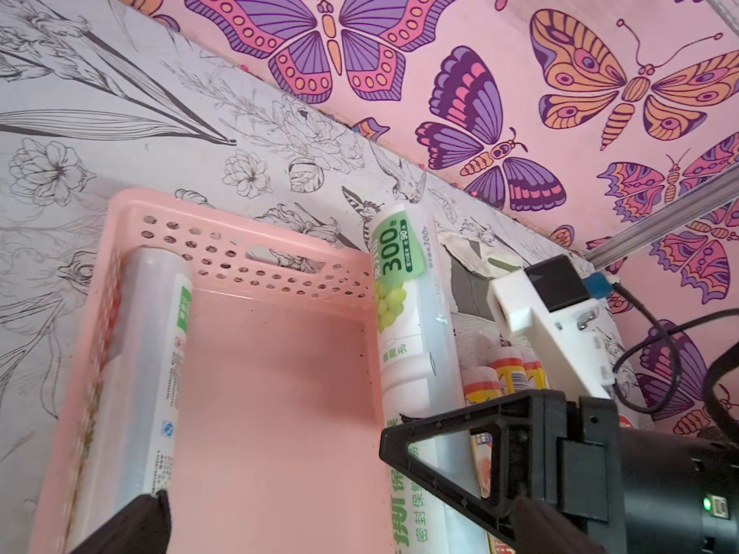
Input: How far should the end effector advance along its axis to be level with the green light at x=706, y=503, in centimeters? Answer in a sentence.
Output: The approach depth from the fingertips to the green light at x=706, y=503 is about 3.7 centimeters.
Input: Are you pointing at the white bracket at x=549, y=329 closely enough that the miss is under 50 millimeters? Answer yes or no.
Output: no
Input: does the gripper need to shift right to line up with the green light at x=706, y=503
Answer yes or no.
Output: yes
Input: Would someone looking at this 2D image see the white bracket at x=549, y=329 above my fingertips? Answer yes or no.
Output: Yes.
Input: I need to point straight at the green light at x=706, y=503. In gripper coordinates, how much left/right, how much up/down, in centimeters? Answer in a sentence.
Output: To center the green light at x=706, y=503 on the tool axis, the gripper moves 14.8 centimeters right and 4.5 centimeters down.
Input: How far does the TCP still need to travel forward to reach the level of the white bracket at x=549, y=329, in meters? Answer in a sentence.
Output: The approach-axis offset between the TCP and the white bracket at x=549, y=329 is 0.095 meters.
